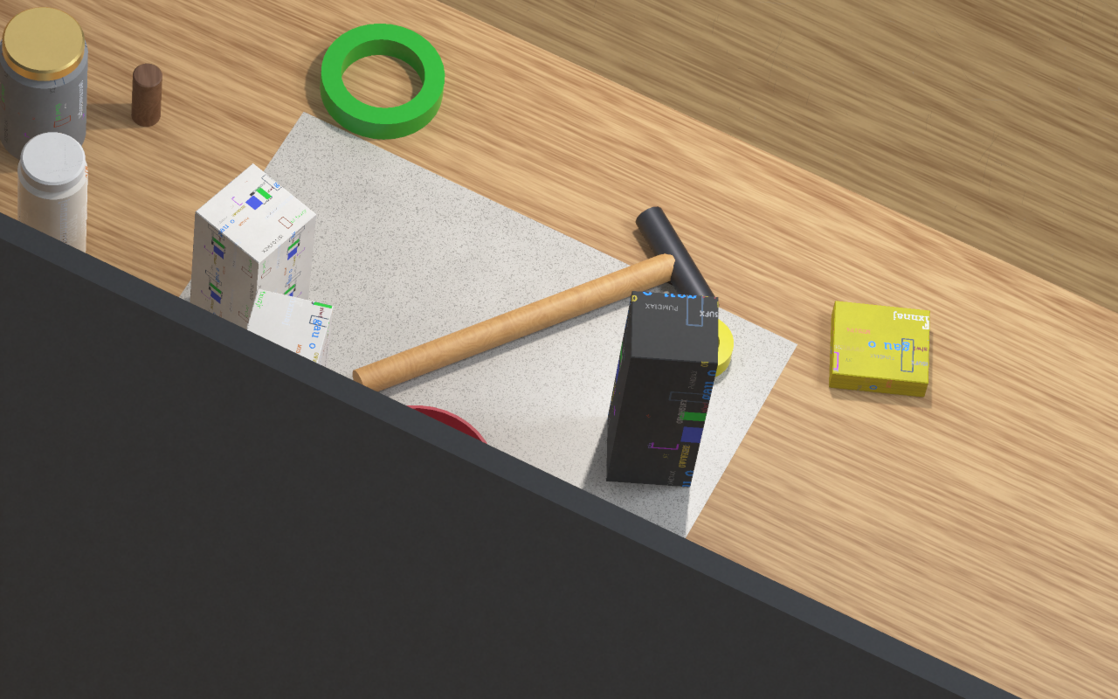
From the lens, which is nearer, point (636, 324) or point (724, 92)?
point (636, 324)

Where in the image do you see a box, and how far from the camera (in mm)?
[250, 246], 4193 mm

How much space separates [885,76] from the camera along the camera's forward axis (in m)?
5.36

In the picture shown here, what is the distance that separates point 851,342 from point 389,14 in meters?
0.54

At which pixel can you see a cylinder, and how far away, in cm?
(147, 94), 442.3 cm

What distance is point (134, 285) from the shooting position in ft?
12.03

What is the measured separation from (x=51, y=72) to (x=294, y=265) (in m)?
0.28

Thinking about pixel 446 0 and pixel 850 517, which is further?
pixel 446 0

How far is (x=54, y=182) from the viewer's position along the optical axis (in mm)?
4248

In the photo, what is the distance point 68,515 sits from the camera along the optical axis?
3.96 metres

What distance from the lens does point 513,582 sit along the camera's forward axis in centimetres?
371.4

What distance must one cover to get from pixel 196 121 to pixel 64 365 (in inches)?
28.79

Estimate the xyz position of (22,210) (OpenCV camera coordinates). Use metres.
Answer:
(-0.464, -0.120, 4.299)

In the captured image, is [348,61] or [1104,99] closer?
[348,61]

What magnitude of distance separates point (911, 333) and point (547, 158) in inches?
14.59

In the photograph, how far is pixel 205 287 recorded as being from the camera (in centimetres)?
428.5

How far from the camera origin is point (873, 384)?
4.37m

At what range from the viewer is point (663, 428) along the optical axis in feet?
13.89

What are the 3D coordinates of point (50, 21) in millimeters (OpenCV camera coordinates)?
(-444, -286, 4342)
